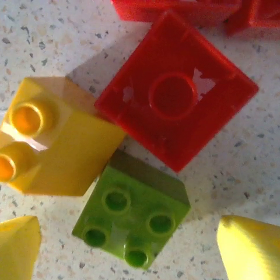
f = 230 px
[INFO] wrist frame vert delta from the gripper axis to the yellow lego at pixel (x=49, y=146) (inches; use signs: + is down): -1.7
[INFO] up-down alignment to the lime green lego at pixel (x=130, y=222), tool frame (inches; positive means down): -0.5
[INFO] left or right from the gripper to the yellow lego at pixel (x=49, y=146): left
[INFO] sideways and up-down TCP shift to the red lego at pixel (x=177, y=90) (inches; count right and down as positive): [0.5, -2.3]
